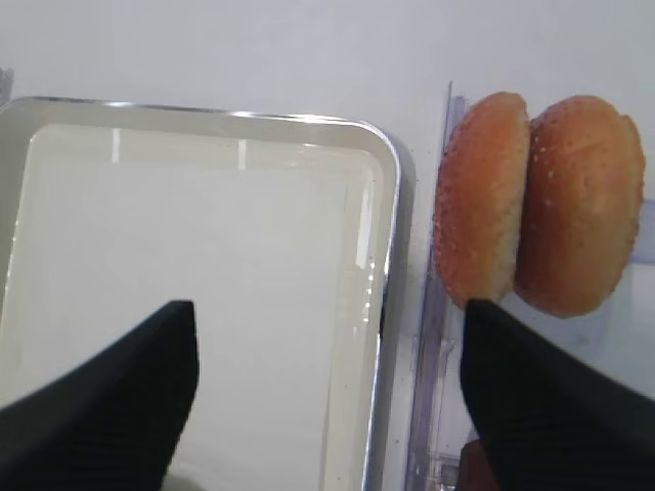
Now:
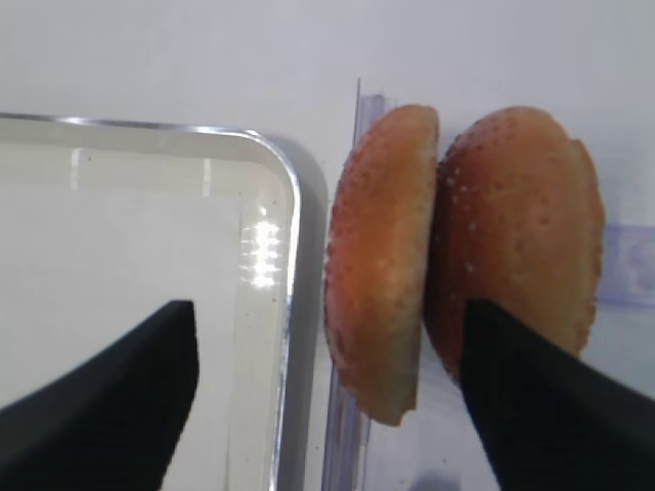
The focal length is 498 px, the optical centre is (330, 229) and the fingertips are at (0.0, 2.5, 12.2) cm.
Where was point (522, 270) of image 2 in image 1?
[588, 198]
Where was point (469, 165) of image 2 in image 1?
[546, 134]
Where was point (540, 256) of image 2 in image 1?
[601, 189]
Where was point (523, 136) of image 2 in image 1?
[587, 111]
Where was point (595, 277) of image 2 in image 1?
[638, 207]
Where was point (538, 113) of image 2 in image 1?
[597, 98]
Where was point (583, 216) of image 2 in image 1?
[631, 161]
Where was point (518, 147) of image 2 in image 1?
[584, 118]
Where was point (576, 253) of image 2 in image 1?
[626, 187]
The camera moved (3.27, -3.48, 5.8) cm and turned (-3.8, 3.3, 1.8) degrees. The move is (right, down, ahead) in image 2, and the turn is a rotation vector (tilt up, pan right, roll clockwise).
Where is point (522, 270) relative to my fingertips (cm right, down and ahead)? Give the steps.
In image 1: (588, 198)
Lens distortion: small
Without the rotation = (588, 198) rotated by (3.8, -3.3, -1.8) degrees = (553, 158)
Shift in y = 158 − 270 = -112 px
Pixels from centre = 158 − 229 = -71 px
Depth = (focal length × move down − pixels from centre × move ahead) ÷ shift = (498 × (-3.48) − (-71) × 5.8) ÷ (-112) = (-1733.04 − (-411.8)) ÷ (-112) = -1321.24 ÷ (-112) = 11.8 cm
Right of the camera = (x − centre x) × depth ÷ focal length = (522 − 330) × 11.8 ÷ 498 = 4.5 cm
Down from the camera = (y − centre y) × depth ÷ focal length = (270 − 229) × 11.8 ÷ 498 = 1.0 cm
Offset = (right, down, depth) − fingertips = (4.5, 1.0, 11.8) − (0.0, 2.5, 12.2) = (4.5, -1.5, -0.4) cm
Between the fingers? maybe
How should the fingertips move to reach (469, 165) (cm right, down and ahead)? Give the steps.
In image 1: (546, 134)
Lens distortion: small
Without the rotation = (546, 134) rotated by (3.8, -3.3, -1.8) degrees = (512, 96)
Shift in y = 96 − 165 = -69 px
Pixels from centre = 96 − 229 = -133 px
Depth = (focal length × move down − pixels from centre × move ahead) ÷ shift = (498 × (-3.48) − (-133) × 5.8) ÷ (-69) = (-1733.04 − (-771.4)) ÷ (-69) = -961.64 ÷ (-69) = 13.9 cm
Right of the camera = (x − centre x) × depth ÷ focal length = (469 − 330) × 13.9 ÷ 498 = 3.9 cm
Down from the camera = (y − centre y) × depth ÷ focal length = (165 − 229) × 13.9 ÷ 498 = -1.8 cm
Offset = (right, down, depth) − fingertips = (3.9, -1.8, 13.9) − (0.0, 2.5, 12.2) = (3.9, -4.3, 1.7) cm
Between the fingers? no
